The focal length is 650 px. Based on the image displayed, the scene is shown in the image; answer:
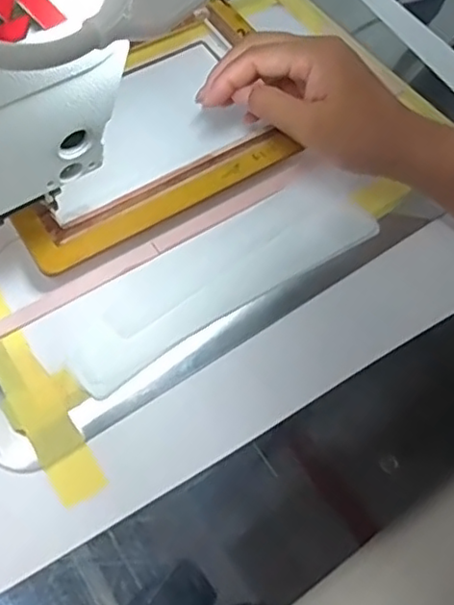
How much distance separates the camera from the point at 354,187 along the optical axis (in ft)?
1.429

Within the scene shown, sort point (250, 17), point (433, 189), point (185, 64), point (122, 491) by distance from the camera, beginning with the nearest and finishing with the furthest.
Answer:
point (122, 491) < point (433, 189) < point (185, 64) < point (250, 17)

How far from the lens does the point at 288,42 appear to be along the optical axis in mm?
376

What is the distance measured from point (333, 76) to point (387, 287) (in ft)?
0.428

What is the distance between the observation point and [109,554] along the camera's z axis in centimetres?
33.1

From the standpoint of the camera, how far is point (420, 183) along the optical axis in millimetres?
389

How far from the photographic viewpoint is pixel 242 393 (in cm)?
37.1

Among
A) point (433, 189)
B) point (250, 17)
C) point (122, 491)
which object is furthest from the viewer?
point (250, 17)

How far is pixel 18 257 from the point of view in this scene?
0.391 m

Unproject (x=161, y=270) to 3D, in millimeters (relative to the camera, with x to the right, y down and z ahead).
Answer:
(-41, -20, 394)

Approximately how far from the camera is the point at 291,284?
0.401 m

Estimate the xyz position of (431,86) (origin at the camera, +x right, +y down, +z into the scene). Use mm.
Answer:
(161, -171, 501)

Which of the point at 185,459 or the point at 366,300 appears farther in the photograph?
the point at 366,300

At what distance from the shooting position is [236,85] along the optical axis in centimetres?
38.4

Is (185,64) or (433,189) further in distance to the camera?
(185,64)

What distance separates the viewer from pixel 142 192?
0.406m

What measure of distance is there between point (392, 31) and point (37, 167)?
1.152ft

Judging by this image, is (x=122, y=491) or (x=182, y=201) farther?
(x=182, y=201)

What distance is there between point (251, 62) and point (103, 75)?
132mm

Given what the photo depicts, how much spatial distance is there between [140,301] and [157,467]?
0.304 feet

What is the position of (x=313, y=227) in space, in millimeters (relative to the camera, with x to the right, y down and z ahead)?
(55, -50, 420)

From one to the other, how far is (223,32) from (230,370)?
0.872 feet

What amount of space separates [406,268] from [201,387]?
149mm
